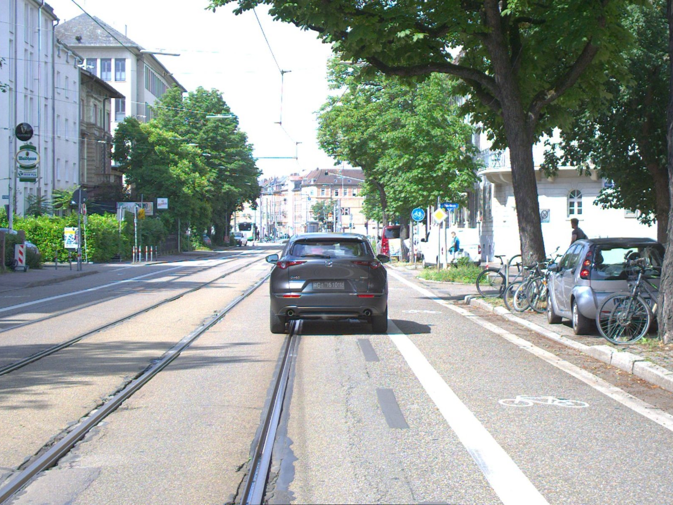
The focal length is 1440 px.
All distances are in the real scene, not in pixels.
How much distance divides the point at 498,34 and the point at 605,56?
88.2 inches

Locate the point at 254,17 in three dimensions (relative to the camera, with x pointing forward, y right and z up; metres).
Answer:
(31.87, -1.81, 5.17)

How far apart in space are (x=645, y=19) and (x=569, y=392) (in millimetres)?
19655

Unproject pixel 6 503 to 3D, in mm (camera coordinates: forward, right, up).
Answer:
(8415, -1922, -1453)

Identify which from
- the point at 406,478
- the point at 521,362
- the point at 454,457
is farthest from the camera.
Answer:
the point at 521,362

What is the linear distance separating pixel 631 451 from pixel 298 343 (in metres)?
10.3

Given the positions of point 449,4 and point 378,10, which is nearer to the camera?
point 378,10

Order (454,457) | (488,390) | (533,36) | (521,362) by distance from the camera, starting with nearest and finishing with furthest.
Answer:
1. (454,457)
2. (488,390)
3. (521,362)
4. (533,36)

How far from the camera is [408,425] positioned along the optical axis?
11.5 m

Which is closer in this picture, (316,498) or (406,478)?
(316,498)

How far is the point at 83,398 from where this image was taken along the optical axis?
13.4m

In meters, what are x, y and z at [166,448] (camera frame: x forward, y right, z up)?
(10.24, -1.21, -1.38)

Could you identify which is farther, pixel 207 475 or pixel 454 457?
pixel 454 457

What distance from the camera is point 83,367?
645 inches

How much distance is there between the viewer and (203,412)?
1243cm

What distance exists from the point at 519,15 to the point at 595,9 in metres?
1.84

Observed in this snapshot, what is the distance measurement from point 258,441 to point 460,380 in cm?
520

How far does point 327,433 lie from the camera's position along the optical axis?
442 inches

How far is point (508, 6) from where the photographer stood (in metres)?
29.2

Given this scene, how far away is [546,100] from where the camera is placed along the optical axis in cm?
3119

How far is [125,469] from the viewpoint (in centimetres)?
926

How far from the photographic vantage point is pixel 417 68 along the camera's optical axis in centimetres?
3410

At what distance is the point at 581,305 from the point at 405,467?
13.8 m
